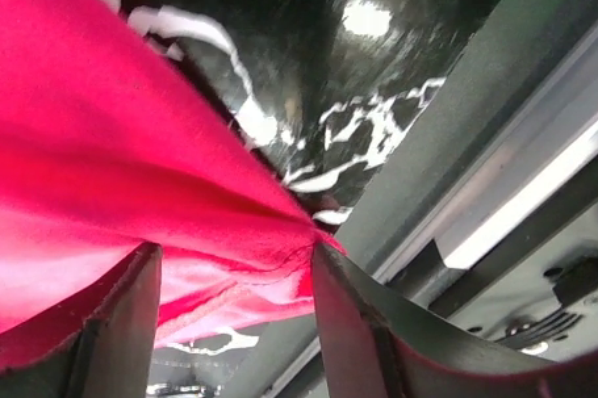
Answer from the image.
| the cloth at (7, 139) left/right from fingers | Left: 5.3 centimetres |
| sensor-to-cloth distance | 12.0 centimetres |
